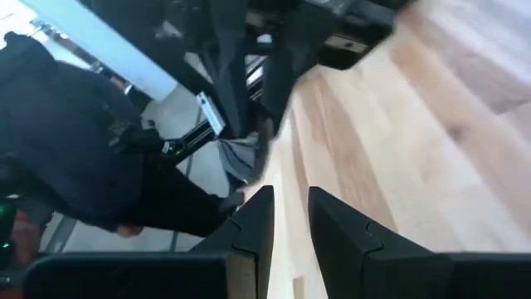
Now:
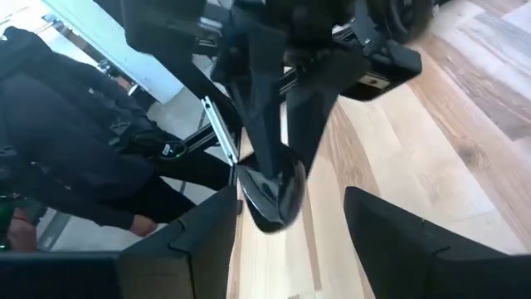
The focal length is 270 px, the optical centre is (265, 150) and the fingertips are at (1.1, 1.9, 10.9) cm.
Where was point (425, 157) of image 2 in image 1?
[416, 137]
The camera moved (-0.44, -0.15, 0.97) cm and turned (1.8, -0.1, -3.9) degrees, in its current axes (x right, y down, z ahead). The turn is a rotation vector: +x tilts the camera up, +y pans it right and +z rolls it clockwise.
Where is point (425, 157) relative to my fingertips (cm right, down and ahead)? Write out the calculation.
Same point in image 1: (416, 137)
Lens distortion: small
Without the rotation = (416, 137) rotated by (-1.8, 0.1, 3.9) degrees = (417, 156)
Shift in x = 417 − 425 = -8 px, too small to triangulate
Depth ≈ 30.5 cm
Right of the camera ≈ 18.2 cm
Down from the camera ≈ 0.7 cm
From the fingertips = (right, down, depth) − fingertips = (18.2, 0.7, 30.5) − (1.1, 1.9, 10.9) = (17.1, -1.2, 19.6) cm
Would closing now pinch that exact spot? no
